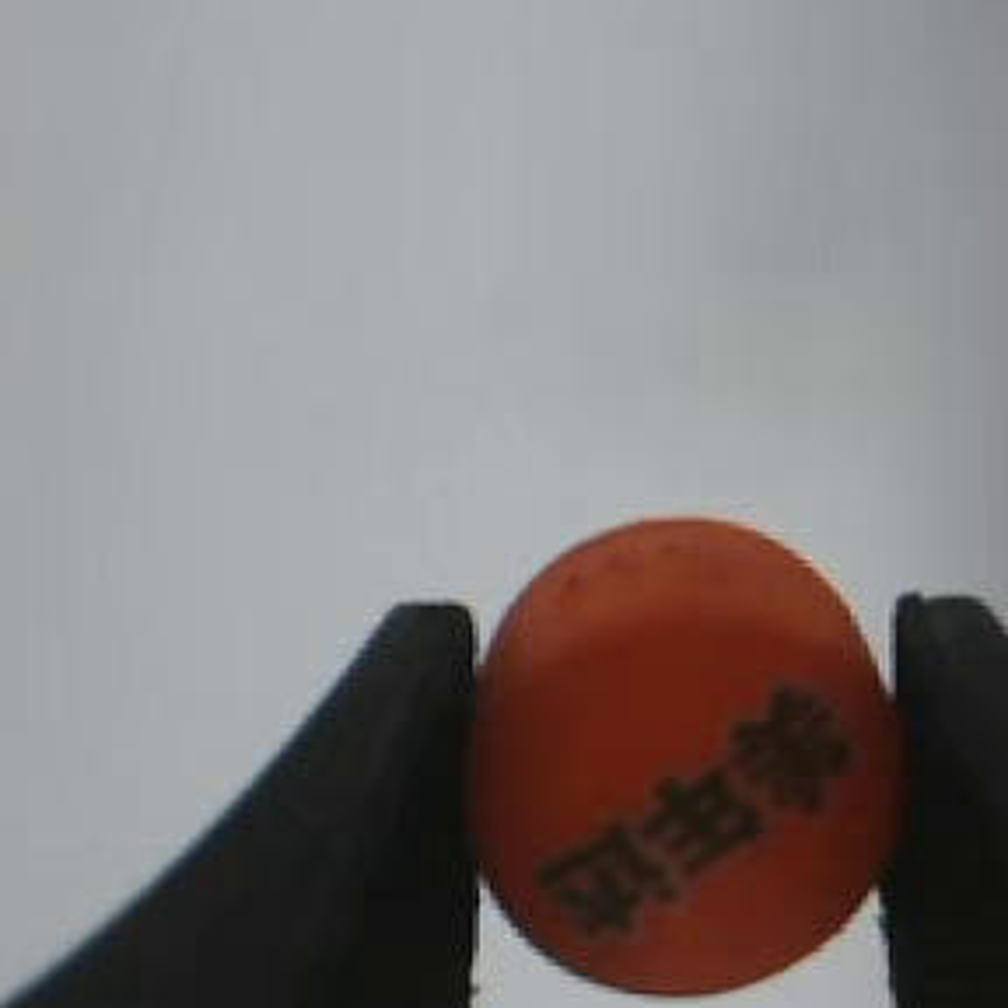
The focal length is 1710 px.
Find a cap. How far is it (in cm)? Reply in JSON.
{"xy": [684, 757], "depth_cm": 10.6}
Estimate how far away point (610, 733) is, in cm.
10.6
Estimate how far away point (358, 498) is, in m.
0.322
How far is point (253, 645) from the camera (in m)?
0.324
